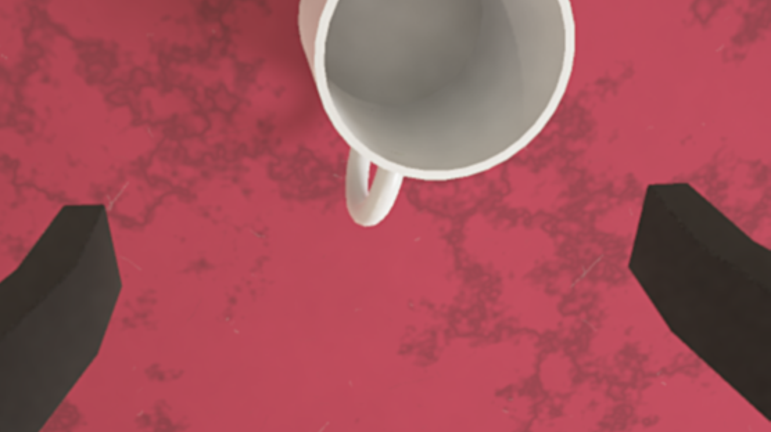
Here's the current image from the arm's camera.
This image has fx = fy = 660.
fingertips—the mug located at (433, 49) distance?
195 mm.

